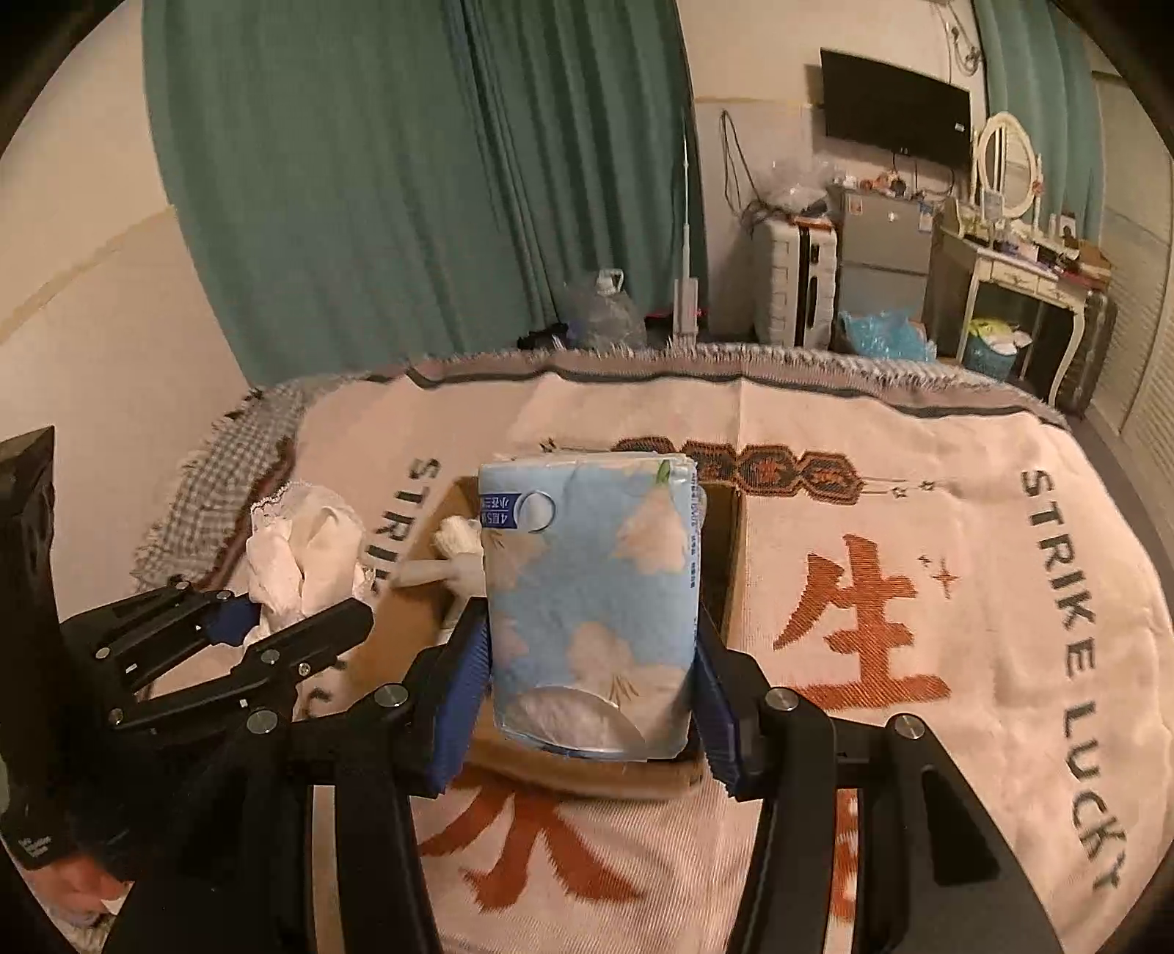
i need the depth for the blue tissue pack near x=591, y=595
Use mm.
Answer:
approximately 101 millimeters
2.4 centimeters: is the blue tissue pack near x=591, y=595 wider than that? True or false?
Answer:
true
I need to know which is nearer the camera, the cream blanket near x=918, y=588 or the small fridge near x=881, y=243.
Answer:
the cream blanket
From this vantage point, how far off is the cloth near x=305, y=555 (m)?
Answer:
approximately 0.153 meters
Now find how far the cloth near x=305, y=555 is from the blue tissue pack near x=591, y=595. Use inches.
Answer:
approximately 4.9 inches
